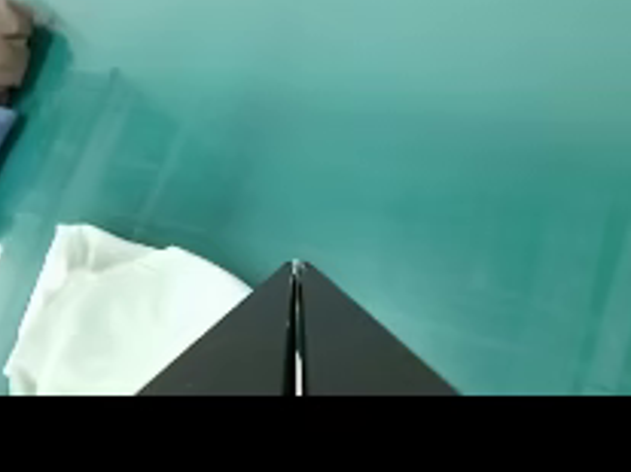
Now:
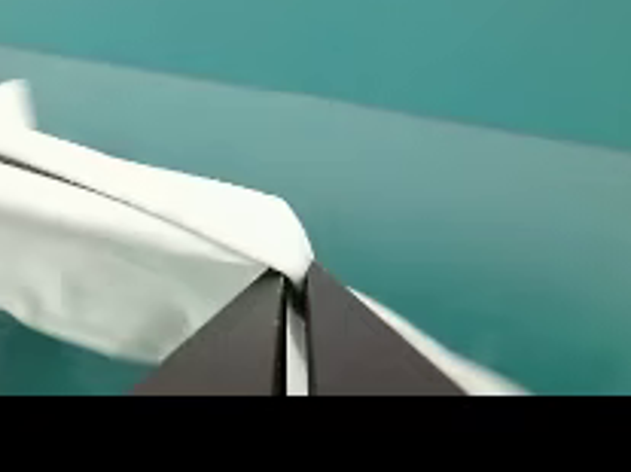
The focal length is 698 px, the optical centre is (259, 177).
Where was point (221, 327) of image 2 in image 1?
on the gripper
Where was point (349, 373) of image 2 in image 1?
on the gripper
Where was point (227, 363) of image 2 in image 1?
on the gripper
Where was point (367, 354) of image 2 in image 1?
on the gripper
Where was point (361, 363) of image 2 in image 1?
on the gripper
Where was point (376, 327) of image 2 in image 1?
on the gripper
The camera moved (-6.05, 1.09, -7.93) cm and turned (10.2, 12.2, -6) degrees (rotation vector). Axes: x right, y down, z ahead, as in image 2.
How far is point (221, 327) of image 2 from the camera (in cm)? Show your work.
Same point in image 1: it moves with the camera, so can't triangulate
Depth by eye: about 12.8 cm
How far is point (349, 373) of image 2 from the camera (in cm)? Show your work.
Same point in image 1: it moves with the camera, so can't triangulate
Depth by eye: about 11.0 cm
